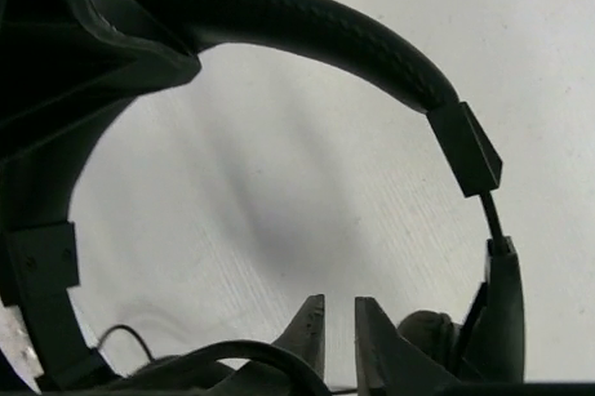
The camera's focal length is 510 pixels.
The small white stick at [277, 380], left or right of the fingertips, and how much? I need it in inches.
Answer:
can't see any small white stick
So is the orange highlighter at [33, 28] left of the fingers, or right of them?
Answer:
not visible
